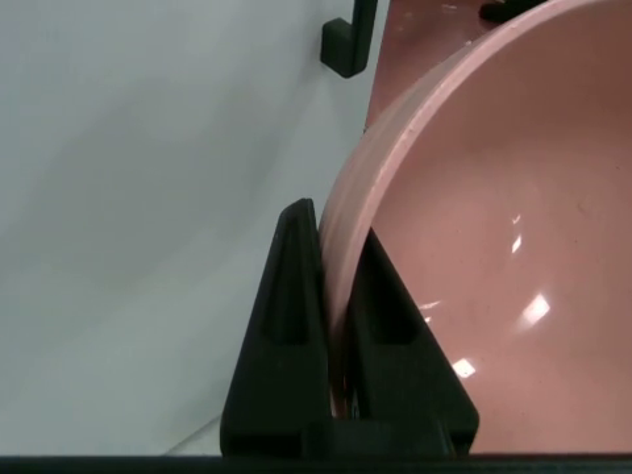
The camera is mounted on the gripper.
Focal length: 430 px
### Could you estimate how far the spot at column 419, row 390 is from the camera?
7.6 cm.

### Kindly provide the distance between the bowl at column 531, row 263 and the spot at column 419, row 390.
11.5 cm.

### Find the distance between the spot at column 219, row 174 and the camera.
24.1 cm.

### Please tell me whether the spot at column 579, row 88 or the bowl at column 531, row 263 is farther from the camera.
The bowl at column 531, row 263.

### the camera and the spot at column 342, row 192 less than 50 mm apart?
Nope.

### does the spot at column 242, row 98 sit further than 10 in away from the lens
Nope.

